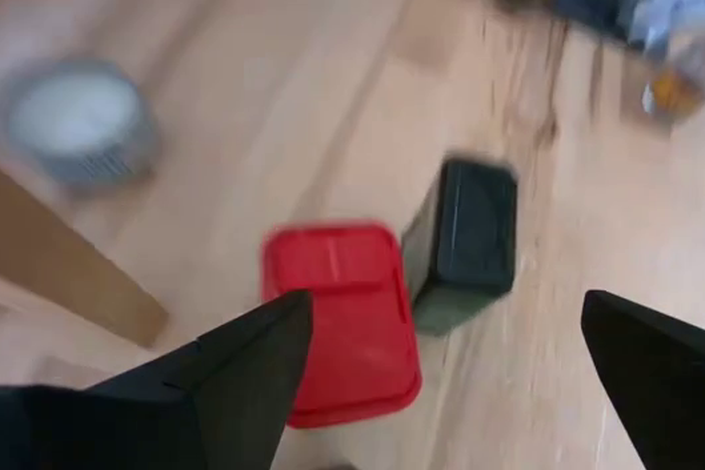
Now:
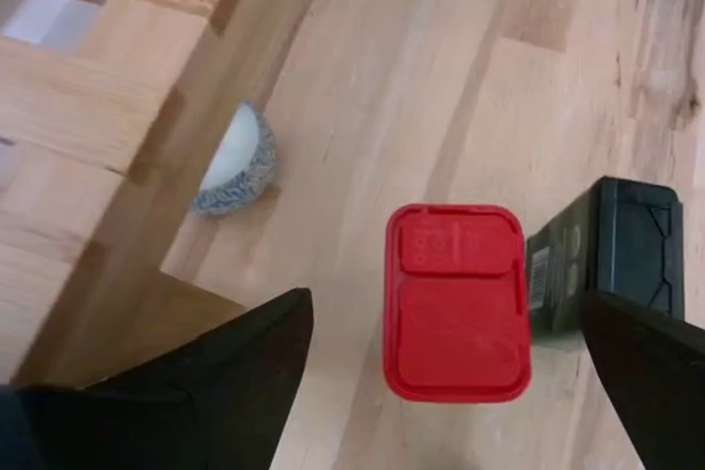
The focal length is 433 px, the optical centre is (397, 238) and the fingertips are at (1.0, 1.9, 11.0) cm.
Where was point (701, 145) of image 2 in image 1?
[559, 164]
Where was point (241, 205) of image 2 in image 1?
[113, 182]
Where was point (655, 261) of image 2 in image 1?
[492, 227]
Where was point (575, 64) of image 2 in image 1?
[455, 90]
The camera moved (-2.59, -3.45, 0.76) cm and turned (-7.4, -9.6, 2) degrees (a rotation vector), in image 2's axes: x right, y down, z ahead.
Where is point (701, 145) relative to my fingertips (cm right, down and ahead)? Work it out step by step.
Match in image 1: (559, 164)
Lens distortion: small
Corrected for the turn = (559, 164) rotated by (7.4, 9.6, -2) degrees = (651, 88)
Shift in y = 88 − 145 = -57 px
Pixels from centre = 88 − 238 = -150 px
Depth = (focal length × move down − pixels from centre × move ahead) / shift = (433 × (-3.45) − (-150) × 0.76) / (-57) = (-1493.85 − (-114)) / (-57) = -1379.85 / (-57) = 24.2 cm
Right of the camera ≈ 17.3 cm
Down from the camera ≈ -5.2 cm
Offset = (right, down, depth) − fingertips = (17.3, -5.2, 24.2) − (1.0, 1.9, 11.0) = (16.3, -7.1, 13.2) cm
Is that point where the fingertips would close? no
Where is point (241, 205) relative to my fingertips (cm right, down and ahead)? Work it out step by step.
Match in image 1: (113, 182)
Lens distortion: small
Corrected for the turn = (113, 182) rotated by (7.4, 9.6, -2) degrees = (200, 140)
Shift in y = 140 − 205 = -65 px
Pixels from centre = 140 − 238 = -98 px
Depth = (focal length × move down − pixels from centre × move ahead) / shift = (433 × (-3.45) − (-98) × 0.76) / (-65) = (-1493.85 − (-74.48)) / (-65) = -1419.37 / (-65) = 21.8 cm
Right of the camera = (x − centre x) × depth / focal length = (241 − 397) × 21.8 / 433 = -7.9 cm
Down from the camera = (y − centre y) × depth / focal length = (205 − 238) × 21.8 / 433 = -1.7 cm
Offset = (right, down, depth) − fingertips = (-7.9, -1.7, 21.8) − (1.0, 1.9, 11.0) = (-8.9, -3.6, 10.8) cm
Is that point where the fingertips would close? no
